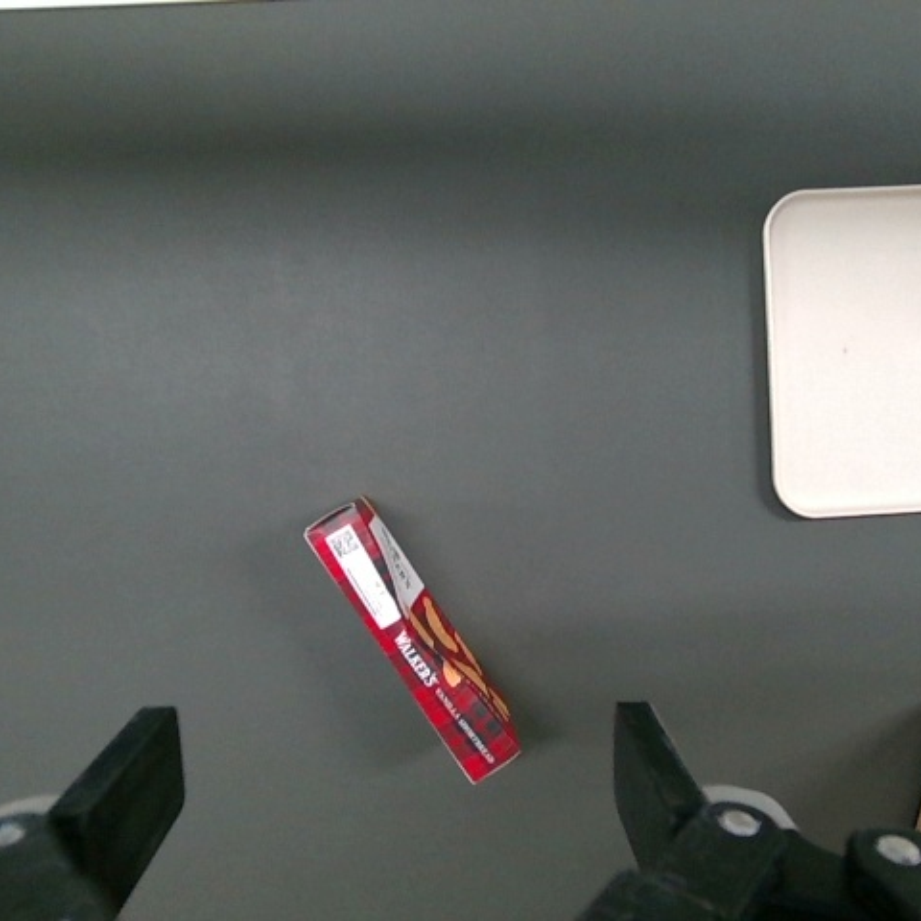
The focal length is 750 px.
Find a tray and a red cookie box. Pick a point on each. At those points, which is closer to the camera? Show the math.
Tray: at (902, 367), depth ~ 61.1 cm
Red cookie box: at (413, 641), depth ~ 50.3 cm
Depths: 50.3 < 61.1
Answer: red cookie box
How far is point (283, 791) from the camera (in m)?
0.617
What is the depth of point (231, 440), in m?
0.607
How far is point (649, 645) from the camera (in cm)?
61.7
